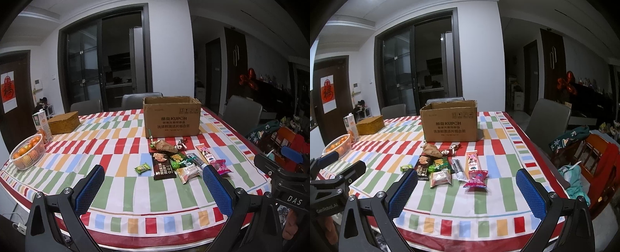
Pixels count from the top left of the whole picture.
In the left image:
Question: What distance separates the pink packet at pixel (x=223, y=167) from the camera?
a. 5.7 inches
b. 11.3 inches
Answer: b

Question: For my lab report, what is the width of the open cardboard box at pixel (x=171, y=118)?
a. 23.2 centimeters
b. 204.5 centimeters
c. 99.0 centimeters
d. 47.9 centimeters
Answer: a

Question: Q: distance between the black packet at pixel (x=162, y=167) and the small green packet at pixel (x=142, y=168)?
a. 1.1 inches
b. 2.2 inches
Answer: b

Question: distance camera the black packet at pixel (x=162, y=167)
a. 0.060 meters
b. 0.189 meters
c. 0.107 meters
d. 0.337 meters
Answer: d

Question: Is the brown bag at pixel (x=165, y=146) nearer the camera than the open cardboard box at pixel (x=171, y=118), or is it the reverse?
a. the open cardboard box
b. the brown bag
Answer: b

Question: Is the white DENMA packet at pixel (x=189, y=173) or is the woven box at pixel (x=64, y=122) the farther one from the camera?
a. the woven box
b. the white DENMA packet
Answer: a

